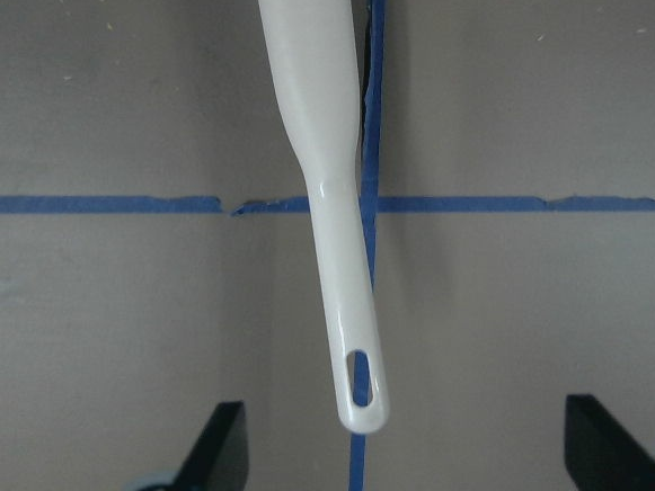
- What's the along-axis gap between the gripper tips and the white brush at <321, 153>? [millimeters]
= 82
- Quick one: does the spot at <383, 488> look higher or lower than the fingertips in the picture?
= Lower.
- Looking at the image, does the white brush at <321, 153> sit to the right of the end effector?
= Nope.
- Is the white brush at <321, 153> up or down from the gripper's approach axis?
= up
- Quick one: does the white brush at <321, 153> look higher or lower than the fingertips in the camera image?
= Higher.
